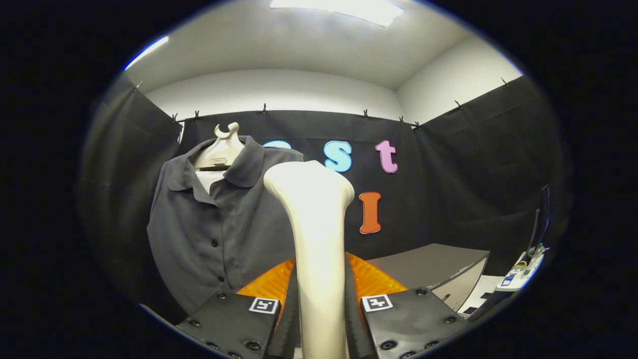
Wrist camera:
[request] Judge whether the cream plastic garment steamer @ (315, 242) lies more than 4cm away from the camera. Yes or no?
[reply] yes
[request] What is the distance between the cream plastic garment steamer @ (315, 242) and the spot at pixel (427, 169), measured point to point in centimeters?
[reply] 161.9
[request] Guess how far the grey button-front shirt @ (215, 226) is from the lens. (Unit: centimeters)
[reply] 29.4
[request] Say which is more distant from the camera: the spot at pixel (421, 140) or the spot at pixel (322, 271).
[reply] spot at pixel (421, 140)
